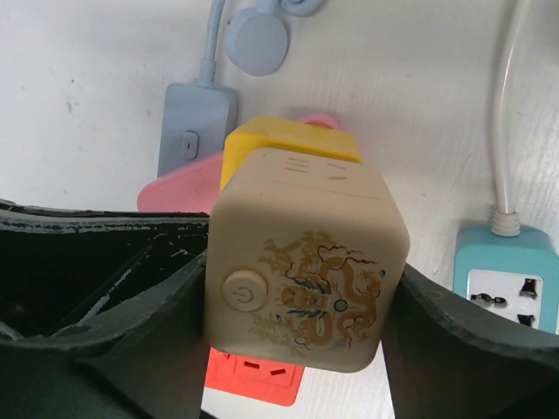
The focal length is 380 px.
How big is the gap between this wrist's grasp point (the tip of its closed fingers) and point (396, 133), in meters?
0.111

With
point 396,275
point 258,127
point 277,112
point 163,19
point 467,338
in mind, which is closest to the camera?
point 467,338

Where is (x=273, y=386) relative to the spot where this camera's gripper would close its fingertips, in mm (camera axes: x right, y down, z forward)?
(-12, 70, 39)

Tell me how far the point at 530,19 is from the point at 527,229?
0.105m

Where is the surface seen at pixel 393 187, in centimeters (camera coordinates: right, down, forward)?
(7.0, -1.4, 22.5)

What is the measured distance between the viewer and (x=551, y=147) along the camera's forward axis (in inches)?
7.21

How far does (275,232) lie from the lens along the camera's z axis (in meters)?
0.101

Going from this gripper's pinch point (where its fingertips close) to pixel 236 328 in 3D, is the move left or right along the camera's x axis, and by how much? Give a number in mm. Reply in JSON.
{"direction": "left", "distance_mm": 22}

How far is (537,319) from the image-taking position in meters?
0.174

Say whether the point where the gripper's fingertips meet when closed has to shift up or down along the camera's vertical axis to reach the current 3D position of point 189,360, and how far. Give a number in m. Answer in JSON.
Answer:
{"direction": "down", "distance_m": 0.024}

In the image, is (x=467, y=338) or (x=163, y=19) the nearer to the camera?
(x=467, y=338)

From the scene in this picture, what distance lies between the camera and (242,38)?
24.8 cm

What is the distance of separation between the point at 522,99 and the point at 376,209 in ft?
0.455

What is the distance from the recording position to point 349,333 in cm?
11.0

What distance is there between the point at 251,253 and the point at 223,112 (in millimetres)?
167

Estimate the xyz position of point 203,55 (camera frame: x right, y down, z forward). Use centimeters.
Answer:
(-5.3, -11.1, 27.5)

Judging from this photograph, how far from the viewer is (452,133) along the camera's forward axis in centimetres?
20.4

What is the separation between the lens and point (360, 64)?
0.727 ft

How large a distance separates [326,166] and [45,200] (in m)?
0.372

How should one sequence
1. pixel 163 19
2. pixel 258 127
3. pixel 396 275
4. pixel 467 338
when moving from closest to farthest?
pixel 467 338 → pixel 396 275 → pixel 258 127 → pixel 163 19

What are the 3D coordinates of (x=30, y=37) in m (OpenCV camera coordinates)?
(-0.229, -0.158, 0.364)

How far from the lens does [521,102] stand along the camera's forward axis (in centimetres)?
18.6

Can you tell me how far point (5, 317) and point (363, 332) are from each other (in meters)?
0.106

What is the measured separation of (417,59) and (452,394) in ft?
0.609

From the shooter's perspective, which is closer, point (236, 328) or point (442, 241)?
point (236, 328)

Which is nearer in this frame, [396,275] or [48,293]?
[396,275]

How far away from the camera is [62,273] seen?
0.128 m
